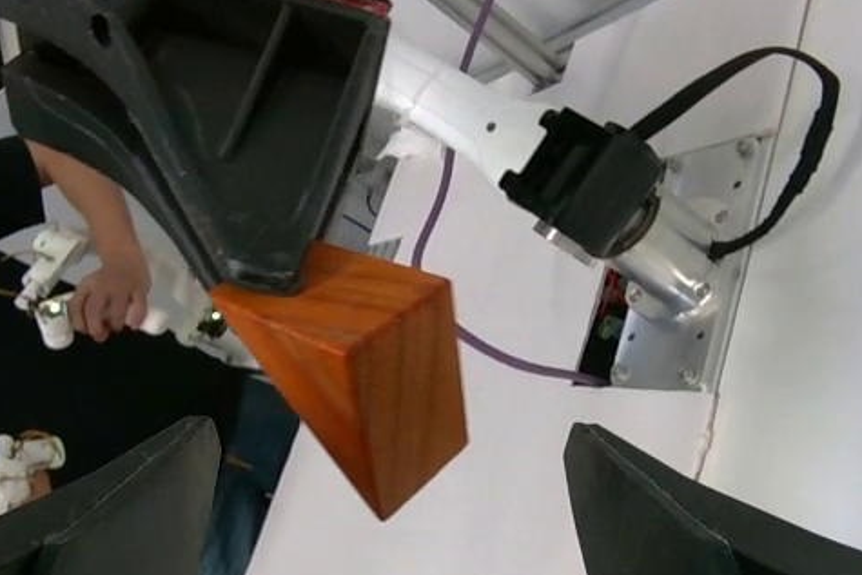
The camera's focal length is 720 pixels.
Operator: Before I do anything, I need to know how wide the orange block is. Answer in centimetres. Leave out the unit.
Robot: 3.8
